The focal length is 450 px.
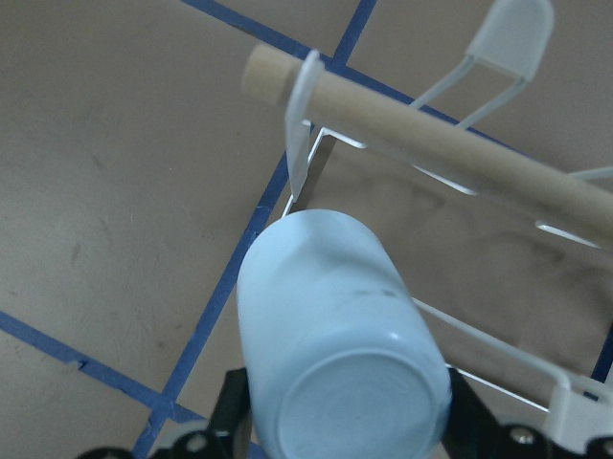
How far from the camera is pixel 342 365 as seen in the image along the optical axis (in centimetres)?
11.9

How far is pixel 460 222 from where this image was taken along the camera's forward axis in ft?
0.93

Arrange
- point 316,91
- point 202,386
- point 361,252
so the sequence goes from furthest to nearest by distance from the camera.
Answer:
point 202,386 → point 361,252 → point 316,91

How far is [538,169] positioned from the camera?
0.11 metres

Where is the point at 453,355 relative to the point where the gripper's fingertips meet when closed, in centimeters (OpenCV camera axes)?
(7.8, 2.0, 11.6)

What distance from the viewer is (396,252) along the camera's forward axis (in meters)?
0.28

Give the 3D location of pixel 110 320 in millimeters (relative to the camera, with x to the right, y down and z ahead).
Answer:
(-123, 57, 276)

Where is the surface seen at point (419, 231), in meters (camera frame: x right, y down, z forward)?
(0.070, 0.001, 0.281)

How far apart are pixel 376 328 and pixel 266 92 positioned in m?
0.07

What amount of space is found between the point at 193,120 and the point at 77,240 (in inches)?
4.15

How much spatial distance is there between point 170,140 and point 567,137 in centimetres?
25.6

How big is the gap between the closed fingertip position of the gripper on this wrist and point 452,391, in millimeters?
42

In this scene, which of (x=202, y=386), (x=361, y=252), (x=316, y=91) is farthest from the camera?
(x=202, y=386)

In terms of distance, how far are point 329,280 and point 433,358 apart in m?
0.04

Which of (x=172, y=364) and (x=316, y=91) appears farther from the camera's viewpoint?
(x=172, y=364)

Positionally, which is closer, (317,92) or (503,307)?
(317,92)

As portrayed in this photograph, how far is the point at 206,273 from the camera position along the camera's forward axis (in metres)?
0.28

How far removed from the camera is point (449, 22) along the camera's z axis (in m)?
0.29

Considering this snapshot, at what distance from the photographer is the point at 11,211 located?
281mm

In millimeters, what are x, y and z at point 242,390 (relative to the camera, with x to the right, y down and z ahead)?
(-20, 50, 139)

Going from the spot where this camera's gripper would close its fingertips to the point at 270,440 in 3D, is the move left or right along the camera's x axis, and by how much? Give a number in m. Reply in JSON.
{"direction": "left", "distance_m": 0.022}

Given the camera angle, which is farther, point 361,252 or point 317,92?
point 361,252

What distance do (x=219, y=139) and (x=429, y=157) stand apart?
0.20 meters

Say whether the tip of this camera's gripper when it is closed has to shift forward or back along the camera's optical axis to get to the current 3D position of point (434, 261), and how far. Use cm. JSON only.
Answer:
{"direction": "forward", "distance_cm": 12.0}

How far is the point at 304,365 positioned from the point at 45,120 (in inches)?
10.17

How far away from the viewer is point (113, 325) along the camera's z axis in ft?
0.91

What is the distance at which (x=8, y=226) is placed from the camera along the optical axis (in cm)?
28.0
